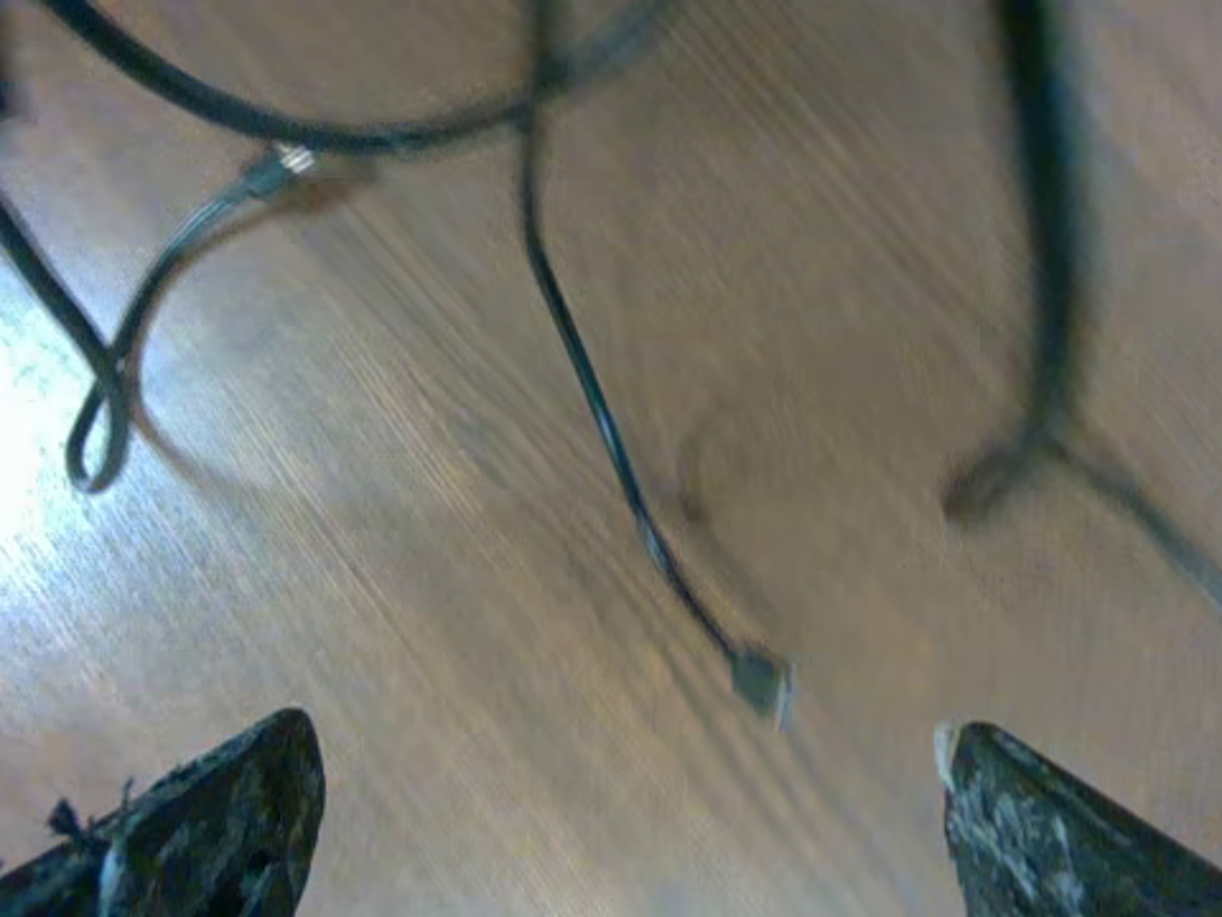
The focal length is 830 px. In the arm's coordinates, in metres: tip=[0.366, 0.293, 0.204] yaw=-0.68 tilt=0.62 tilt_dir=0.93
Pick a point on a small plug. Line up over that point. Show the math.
Small plug: at (765, 676)
Where the gripper would land: (658, 665)
Offset right in the image ≈ 0.039 m
Offset up in the image ≈ -0.003 m
Image right, in the arm's axes = (cos(yaw), sin(yaw)) = (cos(-0.68), sin(-0.68)) = (0.778, -0.629)
Image up, in the arm's axes = (-sin(yaw), cos(yaw)) = (0.629, 0.778)
Move = offset right × image right + offset up × image up = 0.039 × (0.778, -0.629) + (-0.003) × (0.629, 0.778) = (0.028, -0.027) m
New position = tip + move = (0.366, 0.293) + (0.028, -0.027) = (0.394, 0.266) m
Distance to move = √(0.028² + (-0.027)²) = 0.039 m
Lined up already (within 0.02 m)? 0.039 ≥ 0.02, so no
